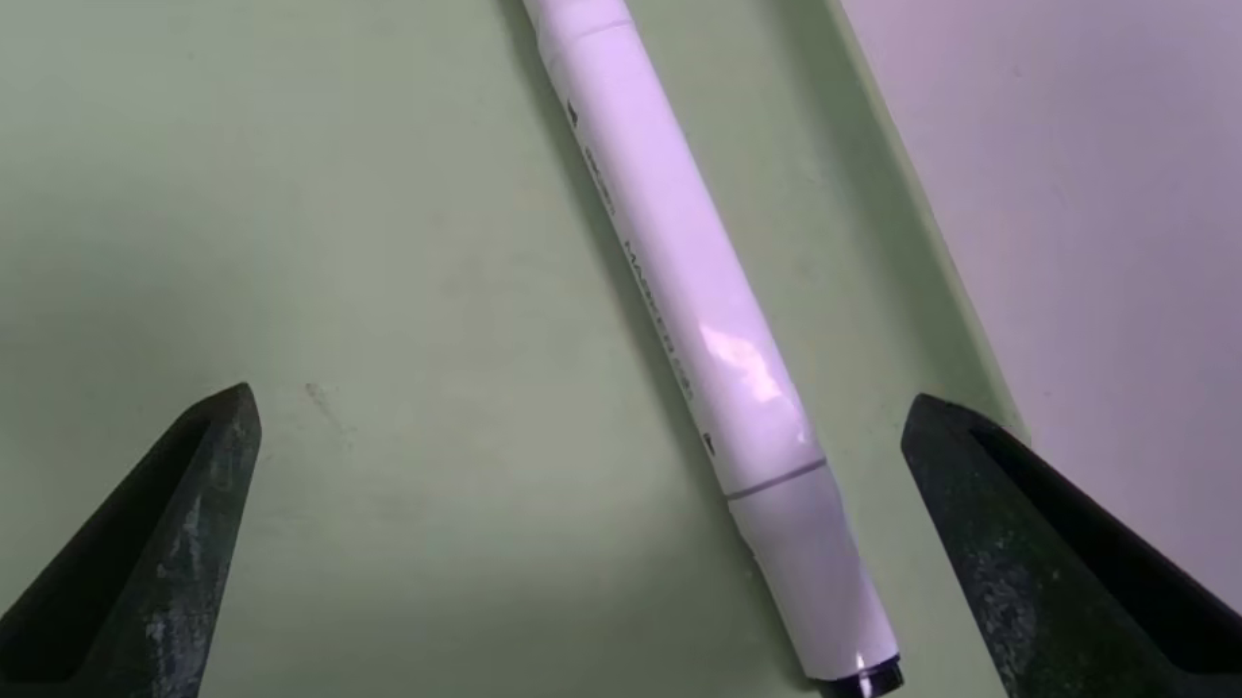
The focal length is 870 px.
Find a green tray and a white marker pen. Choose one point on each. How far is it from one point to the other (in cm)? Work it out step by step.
Green tray: at (56, 223), depth ≈ 15.0 cm
White marker pen: at (687, 315), depth ≈ 14.2 cm
Offset in the image plane ≈ 10.9 cm
Depth offset = 15.0 - 14.2 = 0.8 cm
Distance = √(offset in the image plane² + depth offset²) = √(10.9² + 0.8²) = 10.9 cm
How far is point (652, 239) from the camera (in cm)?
14.3
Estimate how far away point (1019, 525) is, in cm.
9.3
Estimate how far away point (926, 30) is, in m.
0.172
